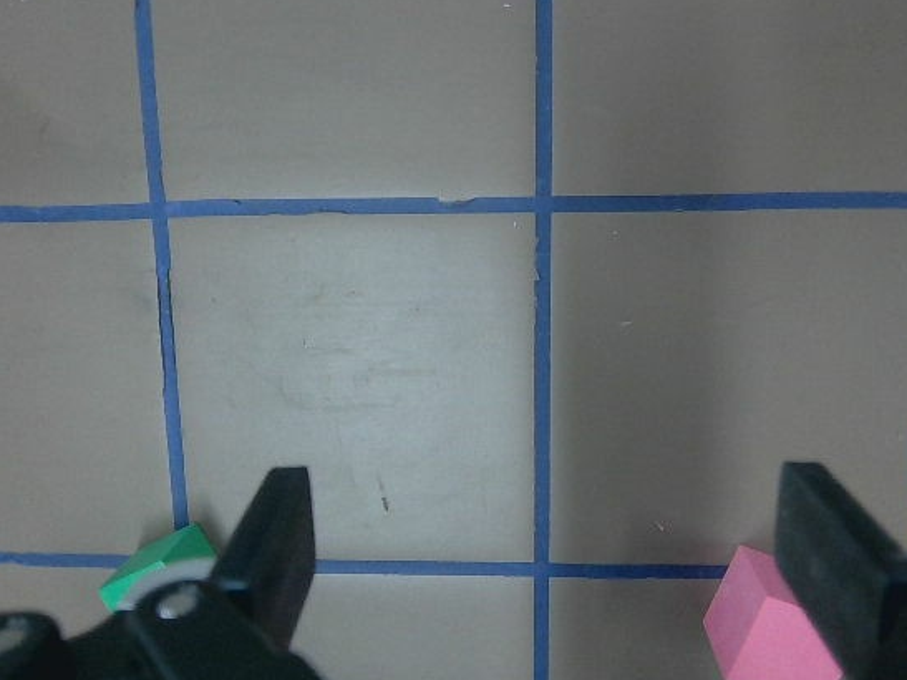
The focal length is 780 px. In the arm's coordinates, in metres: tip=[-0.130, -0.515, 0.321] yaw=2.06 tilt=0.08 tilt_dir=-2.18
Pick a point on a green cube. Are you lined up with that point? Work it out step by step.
Green cube: at (188, 544)
Spot straight below the gripper: (537, 283)
Offset right in the image ≈ -0.227 m
Offset up in the image ≈ -0.167 m
Image right, in the arm's axes = (cos(yaw), sin(yaw)) = (cos(2.06), sin(2.06)) = (-0.470, 0.883)
Image up, in the arm's axes = (-sin(yaw), cos(yaw)) = (-0.883, -0.470)
Move = offset right * image right + offset up * image up = -0.227 * (-0.470, 0.883) + (-0.167) * (-0.883, -0.470) = (0.254, -0.122) m
New position = tip + move = (-0.130, -0.515) + (0.254, -0.122) = (0.124, -0.637) m
Length of the move = sqrt(0.254^2 + (-0.122)^2) = 0.282 m
Lined up (within 0.02 m)? 0.282 >= 0.02, so no
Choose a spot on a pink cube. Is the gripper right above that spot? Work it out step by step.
Pink cube: at (766, 644)
Spot straight below the gripper: (537, 283)
Offset right in the image ≈ 0.128 m
Offset up in the image ≈ -0.200 m
Image right, in the arm's axes = (cos(yaw), sin(yaw)) = (cos(2.06), sin(2.06)) = (-0.470, 0.883)
Image up, in the arm's axes = (-sin(yaw), cos(yaw)) = (-0.883, -0.470)
Move = offset right * image right + offset up * image up = 0.128 * (-0.470, 0.883) + (-0.200) * (-0.883, -0.470) = (0.116, 0.207) m
New position = tip + move = (-0.130, -0.515) + (0.116, 0.207) = (-0.014, -0.308) m
Length of the move = sqrt(0.116^2 + 0.207^2) = 0.237 m
Lined up (within 0.02 m)? 0.237 >= 0.02, so no
